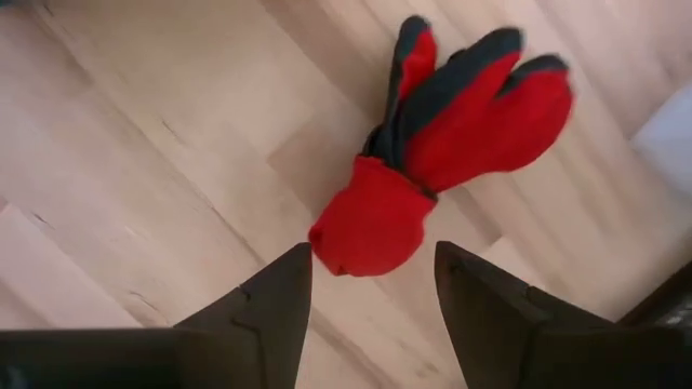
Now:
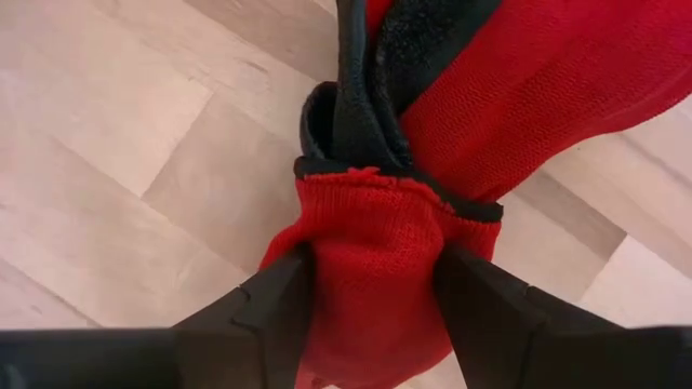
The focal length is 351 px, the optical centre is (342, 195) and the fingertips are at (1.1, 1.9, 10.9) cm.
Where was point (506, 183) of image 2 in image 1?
[445, 185]
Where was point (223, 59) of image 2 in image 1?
[324, 96]
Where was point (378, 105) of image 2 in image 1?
[396, 137]
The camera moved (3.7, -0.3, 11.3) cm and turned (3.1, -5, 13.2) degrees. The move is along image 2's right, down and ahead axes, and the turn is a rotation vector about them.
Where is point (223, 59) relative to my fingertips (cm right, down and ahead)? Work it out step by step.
Match in image 1: (324, 96)
Lens distortion: small
Corrected for the turn = (324, 96) rotated by (-3.1, 5, -13.2) degrees = (335, 119)
Parallax in x = 335 - 223 = 112 px
Pixels from centre = 335 - 342 = -7 px
Depth = (focal length * move right - pixels from centre * move ahead) / parallax = (351 * 3.7 - (-7) * 11.3) / 112 = (1298.7 - (-79.1)) / 112 = 1377.8 / 112 = 12.3 cm
Right of the camera = (x - centre x) * depth / focal length = (223 - 342) * 12.3 / 351 = -4.2 cm
Down from the camera = (y - centre y) * depth / focal length = (59 - 195) * 12.3 / 351 = -4.8 cm
From the fingertips = (right, down, depth) - fingertips = (-4.2, -4.8, 12.3) - (1.1, 1.9, 10.9) = (-5.3, -6.7, 1.4) cm
Would closing now pinch that exact spot? no
